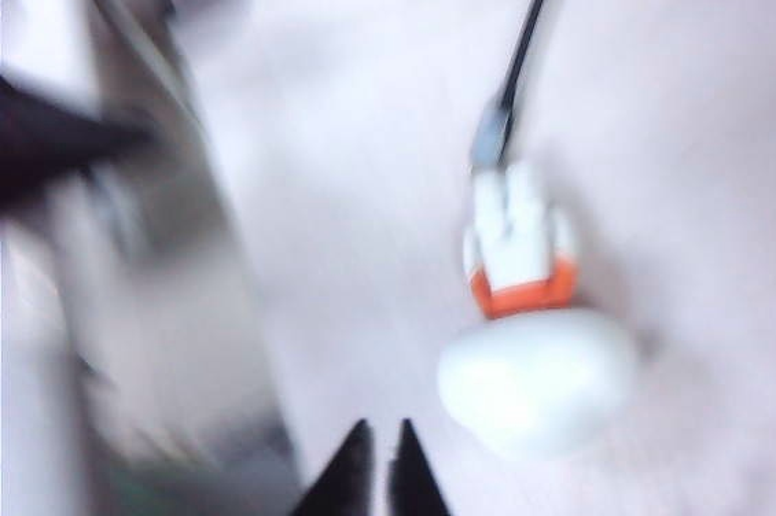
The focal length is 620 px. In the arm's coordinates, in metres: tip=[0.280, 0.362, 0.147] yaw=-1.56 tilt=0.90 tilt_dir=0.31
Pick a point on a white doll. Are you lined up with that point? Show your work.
White doll: pixel (537, 378)
Spot straight below the gripper: (524, 408)
Error right in the image ≈ 0.004 m
Error up in the image ≈ 0.008 m
Image right, in the arm's axes = (cos(yaw), sin(yaw)) = (cos(-1.56), sin(-1.56)) = (0.011, -1.000)
Image up, in the arm's axes = (-sin(yaw), cos(yaw)) = (1.000, 0.011)
Move = error right · image right + error up · image up = 0.004 · (0.011, -1.000) + 0.008 · (1.000, 0.011) = (0.008, -0.004) m
Goal = tip + move = (0.280, 0.362) + (0.008, -0.004) = (0.288, 0.358) m
Length of the move = √(0.008² + (-0.004)²) = 0.009 m
Lined up (within 0.02 m)? 0.009 < 0.02, so yes
